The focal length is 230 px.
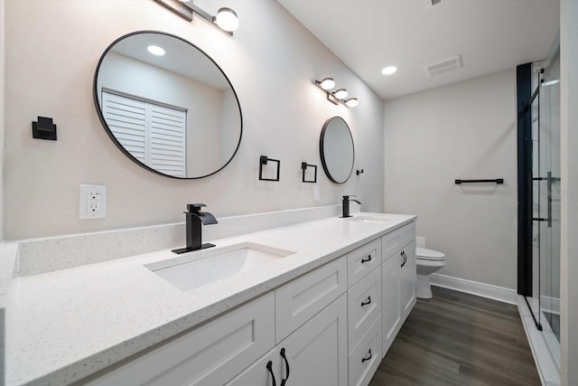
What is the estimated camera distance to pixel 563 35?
3.43 ft

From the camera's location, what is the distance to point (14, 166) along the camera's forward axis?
0.70 metres

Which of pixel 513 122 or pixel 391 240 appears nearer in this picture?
pixel 391 240

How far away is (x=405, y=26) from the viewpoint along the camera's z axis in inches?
70.7

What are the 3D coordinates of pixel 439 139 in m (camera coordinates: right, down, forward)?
(1.82, -0.64, 2.79)

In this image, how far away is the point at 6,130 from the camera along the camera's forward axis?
0.69m

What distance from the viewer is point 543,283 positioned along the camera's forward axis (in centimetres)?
189

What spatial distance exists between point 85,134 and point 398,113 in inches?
129

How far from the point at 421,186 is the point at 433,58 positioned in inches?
56.3

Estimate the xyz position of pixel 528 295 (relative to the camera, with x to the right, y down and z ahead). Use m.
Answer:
(2.37, 1.01, 2.28)

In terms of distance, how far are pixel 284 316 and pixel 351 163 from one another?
1.96 m

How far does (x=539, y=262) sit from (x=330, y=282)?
228 centimetres

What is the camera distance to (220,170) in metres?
1.22

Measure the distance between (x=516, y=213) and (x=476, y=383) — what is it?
180 centimetres

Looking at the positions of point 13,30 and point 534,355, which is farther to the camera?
point 534,355

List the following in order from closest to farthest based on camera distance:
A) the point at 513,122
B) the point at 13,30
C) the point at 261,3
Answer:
1. the point at 13,30
2. the point at 261,3
3. the point at 513,122

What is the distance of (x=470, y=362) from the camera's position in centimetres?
153

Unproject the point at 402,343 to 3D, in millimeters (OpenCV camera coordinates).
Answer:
(837, 1113, 1700)

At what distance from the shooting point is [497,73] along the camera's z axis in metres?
2.44

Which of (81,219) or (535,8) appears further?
(535,8)

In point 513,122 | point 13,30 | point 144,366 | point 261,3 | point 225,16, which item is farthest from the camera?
point 513,122

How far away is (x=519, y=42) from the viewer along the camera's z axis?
6.39 feet

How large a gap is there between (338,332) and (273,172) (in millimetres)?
967
